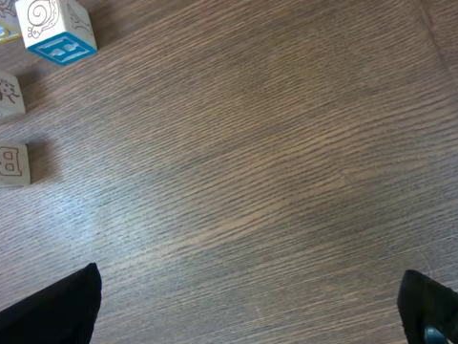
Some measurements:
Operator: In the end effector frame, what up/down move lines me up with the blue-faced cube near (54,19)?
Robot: Up 7.7 centimeters.
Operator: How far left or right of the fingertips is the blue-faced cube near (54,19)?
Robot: Left 11.8 centimeters.
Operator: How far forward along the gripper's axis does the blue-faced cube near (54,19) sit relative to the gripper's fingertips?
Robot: About 13.3 centimeters.
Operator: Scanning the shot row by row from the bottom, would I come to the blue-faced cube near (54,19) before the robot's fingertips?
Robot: No.
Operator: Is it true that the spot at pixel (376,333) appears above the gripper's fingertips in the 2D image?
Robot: No.
